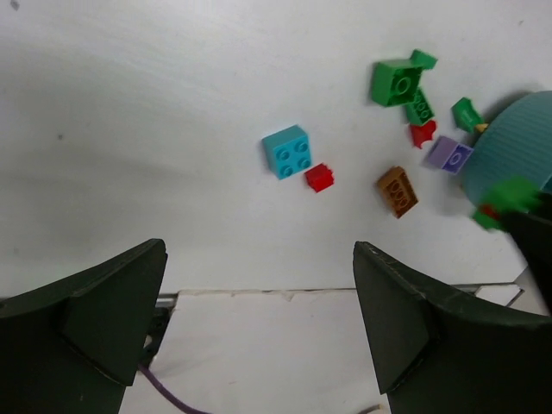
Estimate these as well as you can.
(1) Answer left or right: which side of the hand is the teal divided bowl near (514,147) on in the photo?
Solution: right
(2) left or right: which way does the teal divided bowl near (514,147) go to reach the turquoise brick near (286,147)?
Solution: left
(3) As seen in the picture, which way should the gripper move horizontally to close the gap between itself and the purple brick near (449,154)?
Solution: right
(4) Would the gripper's fingertips be short of the purple brick near (449,154) after a 400mm push forward? True or false?
Solution: False.
